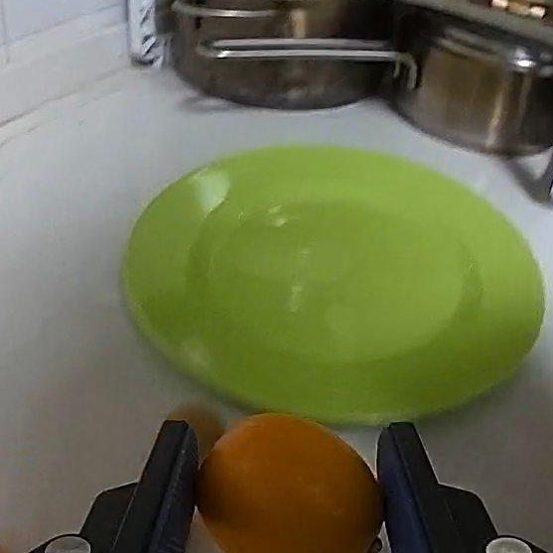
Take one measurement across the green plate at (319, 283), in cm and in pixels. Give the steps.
Actual span ~ 21.4 cm
Edge pixels: (129, 242), (540, 325)
Span in pixels = sqrt((540 - 129)**2 + (325 - 242)**2) = 419 px
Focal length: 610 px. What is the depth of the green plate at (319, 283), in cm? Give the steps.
Distance = focal length * actual span / span in pixels = 610 * 21.4 / 419 = 31.2 cm
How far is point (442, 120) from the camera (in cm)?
45.4
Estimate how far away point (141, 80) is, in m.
0.525
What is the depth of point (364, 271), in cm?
32.9
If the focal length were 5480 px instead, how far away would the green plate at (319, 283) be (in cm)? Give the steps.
Distance = focal length * actual span / span in pixels = 5480 * 21.4 / 419 = 279.9 cm
